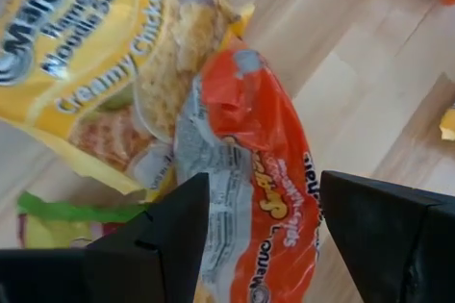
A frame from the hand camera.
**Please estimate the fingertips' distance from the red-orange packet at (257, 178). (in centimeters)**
~2 cm.

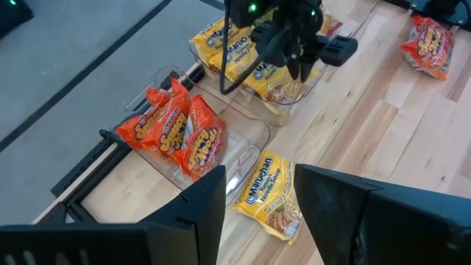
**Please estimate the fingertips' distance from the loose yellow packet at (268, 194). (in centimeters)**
~30 cm.

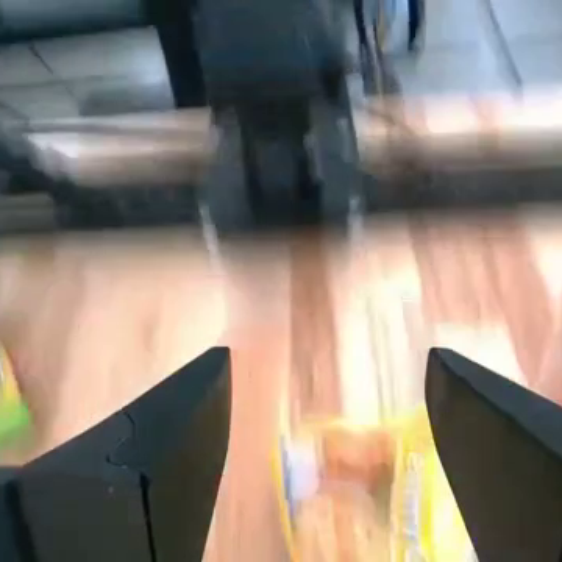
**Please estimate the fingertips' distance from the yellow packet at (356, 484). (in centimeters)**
~12 cm.

